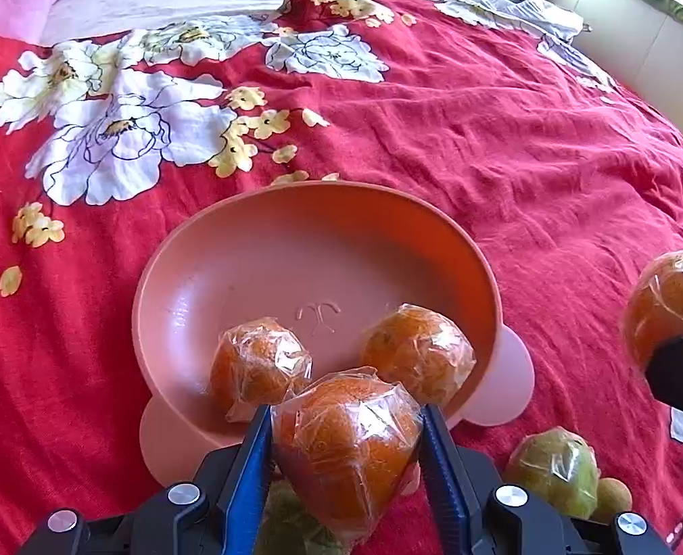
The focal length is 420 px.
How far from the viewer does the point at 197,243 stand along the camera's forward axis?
182mm

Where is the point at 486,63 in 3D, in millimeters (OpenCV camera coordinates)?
(151, -231, 382)

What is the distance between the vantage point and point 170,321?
0.530ft

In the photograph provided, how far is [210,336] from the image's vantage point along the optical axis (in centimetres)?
16.8

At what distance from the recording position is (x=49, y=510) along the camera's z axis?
0.115m

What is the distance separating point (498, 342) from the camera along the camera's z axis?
6.58 inches

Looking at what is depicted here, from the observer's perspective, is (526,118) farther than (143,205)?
Yes

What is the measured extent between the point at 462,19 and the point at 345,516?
22.76 inches

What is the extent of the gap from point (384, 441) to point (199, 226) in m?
0.133

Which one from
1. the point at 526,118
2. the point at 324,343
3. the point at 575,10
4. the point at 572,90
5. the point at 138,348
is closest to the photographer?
the point at 138,348

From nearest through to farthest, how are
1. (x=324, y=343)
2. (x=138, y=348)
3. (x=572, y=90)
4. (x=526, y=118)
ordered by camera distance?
(x=138, y=348) → (x=324, y=343) → (x=526, y=118) → (x=572, y=90)

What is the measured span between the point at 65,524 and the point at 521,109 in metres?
0.369

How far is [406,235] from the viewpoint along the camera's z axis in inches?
8.22

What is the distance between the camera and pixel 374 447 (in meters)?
0.093

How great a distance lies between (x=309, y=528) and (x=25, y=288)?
0.175 meters

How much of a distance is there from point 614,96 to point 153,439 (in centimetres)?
56.2

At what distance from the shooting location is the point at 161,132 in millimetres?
244

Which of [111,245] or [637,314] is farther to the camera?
[111,245]

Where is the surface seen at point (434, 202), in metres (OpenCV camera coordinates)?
(0.053, -0.044, 0.233)

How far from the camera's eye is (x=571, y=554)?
2.24 inches

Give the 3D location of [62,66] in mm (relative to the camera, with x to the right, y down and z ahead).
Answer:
(-266, -211, 297)

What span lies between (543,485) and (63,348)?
204 millimetres

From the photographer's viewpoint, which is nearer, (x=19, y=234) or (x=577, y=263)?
(x=19, y=234)
